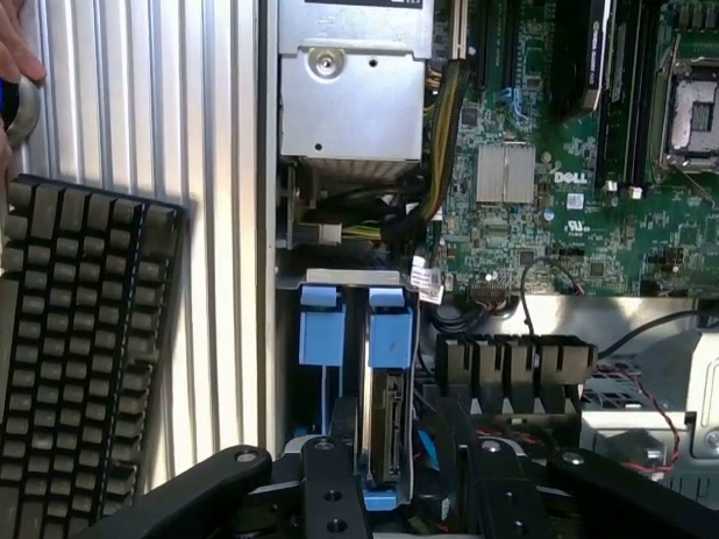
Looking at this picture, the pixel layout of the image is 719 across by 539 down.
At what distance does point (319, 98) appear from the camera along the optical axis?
201 millimetres

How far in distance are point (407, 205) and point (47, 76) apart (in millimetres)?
301

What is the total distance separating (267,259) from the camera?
0.666 ft

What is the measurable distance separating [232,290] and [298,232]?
168 mm

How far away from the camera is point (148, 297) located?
0.341m

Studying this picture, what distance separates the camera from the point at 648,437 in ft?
0.789

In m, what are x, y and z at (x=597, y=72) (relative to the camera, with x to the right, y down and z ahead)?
(0.147, -0.121, 0.279)

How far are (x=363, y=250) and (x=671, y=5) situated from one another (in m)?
0.302

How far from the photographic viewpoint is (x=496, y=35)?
1.116 ft

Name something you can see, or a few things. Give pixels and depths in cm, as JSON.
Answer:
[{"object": "disk", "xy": [388, 419], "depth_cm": 23.6}]

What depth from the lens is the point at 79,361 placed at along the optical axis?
347mm

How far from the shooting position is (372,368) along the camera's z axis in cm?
23.3

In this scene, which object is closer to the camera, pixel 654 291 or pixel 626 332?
pixel 654 291

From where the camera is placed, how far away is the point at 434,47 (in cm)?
34.0

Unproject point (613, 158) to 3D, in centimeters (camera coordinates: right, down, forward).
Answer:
(19.0, -8.3, 33.8)

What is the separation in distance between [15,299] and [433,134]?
32.5 centimetres

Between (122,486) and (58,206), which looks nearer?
(58,206)

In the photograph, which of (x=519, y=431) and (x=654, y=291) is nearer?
(x=519, y=431)
